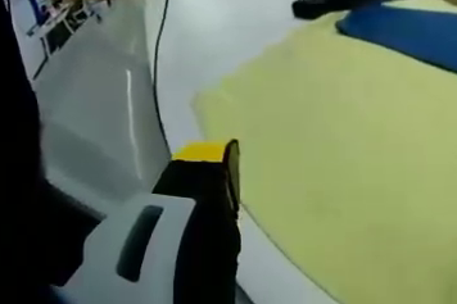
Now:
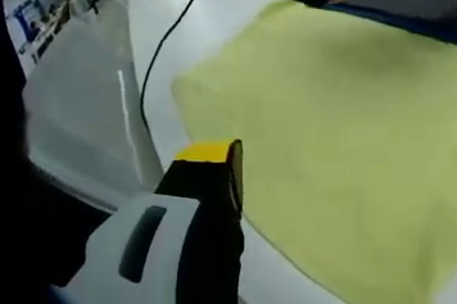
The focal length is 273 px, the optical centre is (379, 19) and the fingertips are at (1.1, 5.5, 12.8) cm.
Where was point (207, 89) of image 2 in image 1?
[229, 106]
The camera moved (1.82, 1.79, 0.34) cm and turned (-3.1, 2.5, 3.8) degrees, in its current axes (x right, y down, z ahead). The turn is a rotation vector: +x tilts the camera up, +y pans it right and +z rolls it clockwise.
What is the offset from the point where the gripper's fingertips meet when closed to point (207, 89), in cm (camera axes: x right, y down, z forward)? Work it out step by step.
Match in image 1: (229, 106)
Lens distortion: too large to triangulate
Estimated depth ≈ 26.9 cm
Right of the camera ≈ -20.4 cm
Down from the camera ≈ 8.3 cm
Offset = (right, down, depth) − fingertips = (-20.4, 8.3, 26.9) − (1.1, 5.5, 12.8) = (-21.5, 2.8, 14.1) cm
Is that point where the fingertips would close? no
